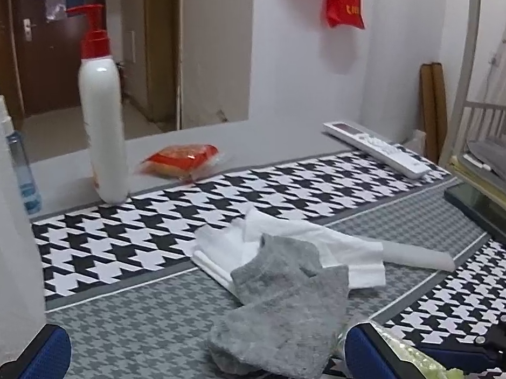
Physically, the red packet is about 80 mm in length.
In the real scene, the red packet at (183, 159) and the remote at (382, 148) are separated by 286 mm, point to point.
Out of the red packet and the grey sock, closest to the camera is the grey sock.
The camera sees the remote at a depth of 419 mm.
